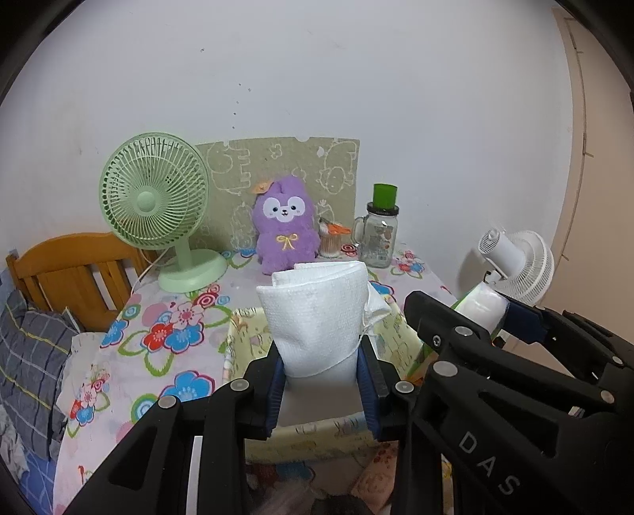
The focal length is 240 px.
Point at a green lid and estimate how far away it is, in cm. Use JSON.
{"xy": [384, 199], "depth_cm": 47.7}
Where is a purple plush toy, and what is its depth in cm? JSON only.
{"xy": [282, 213], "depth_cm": 49.6}
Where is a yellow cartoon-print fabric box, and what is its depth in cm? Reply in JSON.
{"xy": [333, 437], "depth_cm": 16.0}
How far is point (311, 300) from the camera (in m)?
0.091
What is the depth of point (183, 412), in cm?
6.2
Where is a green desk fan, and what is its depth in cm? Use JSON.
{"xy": [155, 181], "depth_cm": 29.7}
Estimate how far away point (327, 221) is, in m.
0.581
